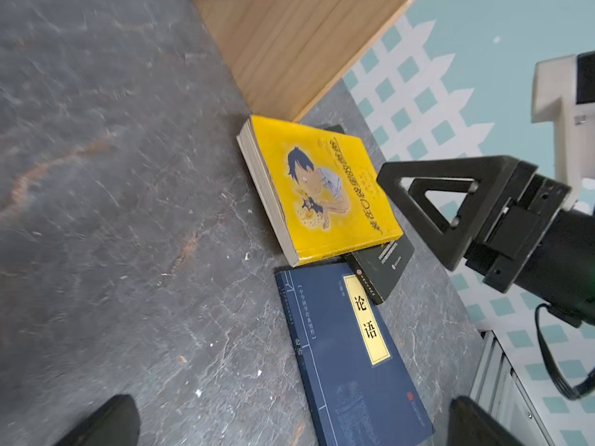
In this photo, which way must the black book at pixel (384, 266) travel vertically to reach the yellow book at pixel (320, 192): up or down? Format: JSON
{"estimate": "up"}
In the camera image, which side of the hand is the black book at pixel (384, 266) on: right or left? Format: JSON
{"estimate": "right"}
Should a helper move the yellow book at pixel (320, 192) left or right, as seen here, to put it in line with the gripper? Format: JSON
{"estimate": "left"}
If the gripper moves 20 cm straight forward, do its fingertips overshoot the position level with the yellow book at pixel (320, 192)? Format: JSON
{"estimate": false}
